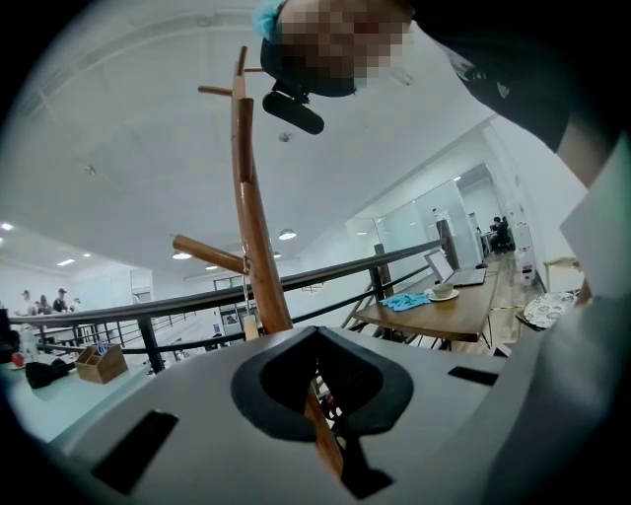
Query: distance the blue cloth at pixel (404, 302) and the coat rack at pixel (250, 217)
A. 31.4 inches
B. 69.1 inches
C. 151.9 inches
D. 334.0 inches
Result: A.
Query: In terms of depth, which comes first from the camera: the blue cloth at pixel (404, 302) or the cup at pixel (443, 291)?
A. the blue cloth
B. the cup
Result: B.
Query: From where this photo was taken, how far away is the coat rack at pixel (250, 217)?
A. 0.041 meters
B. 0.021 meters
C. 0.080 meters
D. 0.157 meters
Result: D.
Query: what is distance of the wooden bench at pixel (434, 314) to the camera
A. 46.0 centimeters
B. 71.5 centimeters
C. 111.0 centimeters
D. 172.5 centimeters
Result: A.
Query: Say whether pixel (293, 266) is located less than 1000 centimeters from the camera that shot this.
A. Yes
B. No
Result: A.
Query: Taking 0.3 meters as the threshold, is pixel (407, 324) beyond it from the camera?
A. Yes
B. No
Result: A.
